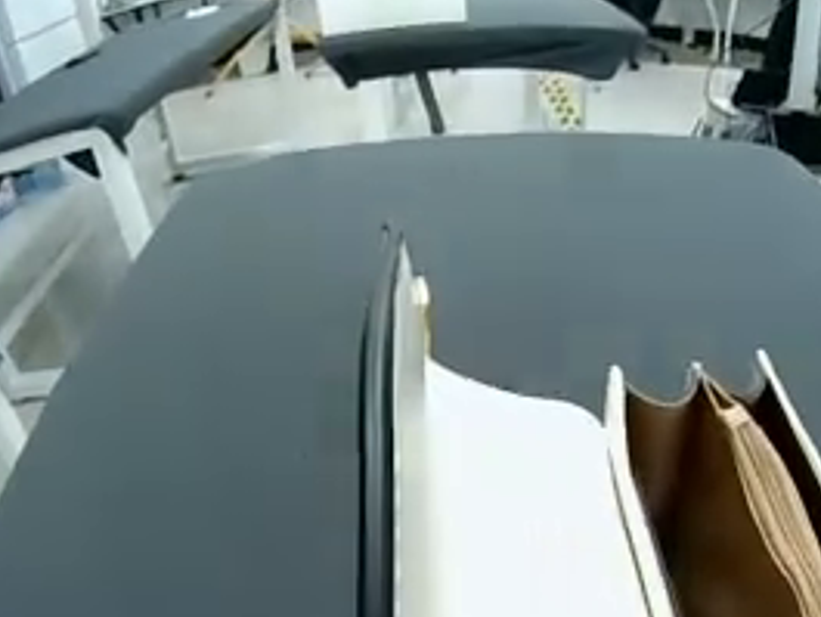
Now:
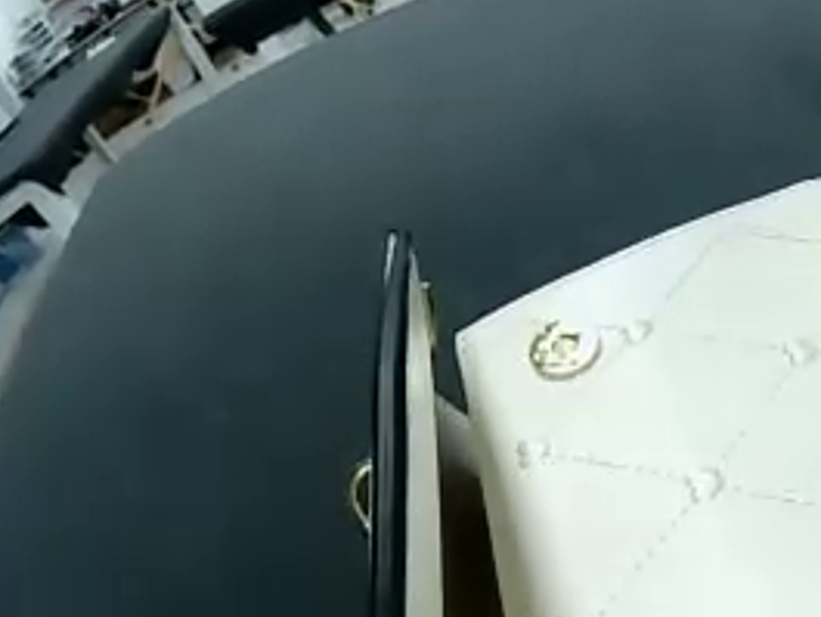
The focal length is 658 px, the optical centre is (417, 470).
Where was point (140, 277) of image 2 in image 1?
[238, 331]
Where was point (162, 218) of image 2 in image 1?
[266, 271]
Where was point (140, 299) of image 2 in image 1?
[237, 357]
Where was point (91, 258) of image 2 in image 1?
[178, 275]
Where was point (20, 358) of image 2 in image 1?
[83, 351]
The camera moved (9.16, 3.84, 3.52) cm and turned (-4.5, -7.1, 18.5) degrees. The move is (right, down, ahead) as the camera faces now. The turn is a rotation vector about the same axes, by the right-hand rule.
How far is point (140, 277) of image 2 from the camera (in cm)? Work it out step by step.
Same point in image 1: (238, 331)
Lens distortion: too large to triangulate
Depth ≈ 41.9 cm
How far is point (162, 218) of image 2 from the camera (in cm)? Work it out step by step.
Same point in image 1: (266, 271)
Lens distortion: too large to triangulate
Depth ≈ 46.8 cm
